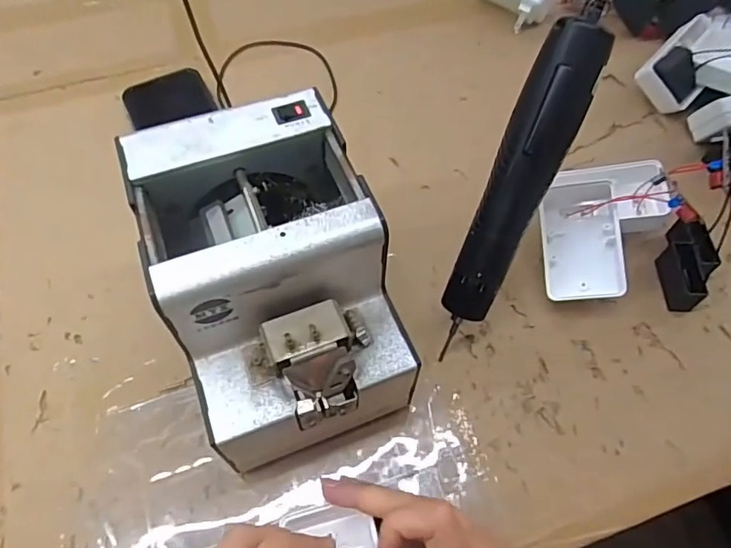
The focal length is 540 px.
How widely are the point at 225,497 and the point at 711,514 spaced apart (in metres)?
1.01

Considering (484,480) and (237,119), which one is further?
(484,480)

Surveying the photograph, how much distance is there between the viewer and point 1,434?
367mm

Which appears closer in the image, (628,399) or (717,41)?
(628,399)

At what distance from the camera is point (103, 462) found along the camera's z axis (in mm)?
358

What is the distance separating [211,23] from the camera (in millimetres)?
605

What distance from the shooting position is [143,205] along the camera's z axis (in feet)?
0.97

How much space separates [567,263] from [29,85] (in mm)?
549

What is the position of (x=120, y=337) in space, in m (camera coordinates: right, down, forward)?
(-0.184, 0.048, 0.403)

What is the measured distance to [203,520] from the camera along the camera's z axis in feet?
1.12

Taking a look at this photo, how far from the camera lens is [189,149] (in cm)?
31.1

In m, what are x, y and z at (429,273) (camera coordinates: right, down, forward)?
(0.052, 0.000, 0.439)

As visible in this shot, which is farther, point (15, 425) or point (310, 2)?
point (310, 2)

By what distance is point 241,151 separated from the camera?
0.32 metres

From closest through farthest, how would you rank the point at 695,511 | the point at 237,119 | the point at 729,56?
the point at 237,119 → the point at 729,56 → the point at 695,511

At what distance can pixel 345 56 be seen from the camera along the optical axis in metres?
0.58

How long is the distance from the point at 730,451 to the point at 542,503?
137 mm

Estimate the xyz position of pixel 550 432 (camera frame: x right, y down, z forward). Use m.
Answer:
(0.129, 0.110, 0.373)

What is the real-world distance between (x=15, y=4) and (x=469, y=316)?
2.061 ft

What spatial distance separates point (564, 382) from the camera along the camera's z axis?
39.1cm

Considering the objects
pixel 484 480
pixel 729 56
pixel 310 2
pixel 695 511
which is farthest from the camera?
pixel 695 511

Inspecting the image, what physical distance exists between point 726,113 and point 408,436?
0.40 m

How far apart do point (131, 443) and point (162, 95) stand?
1.116 ft
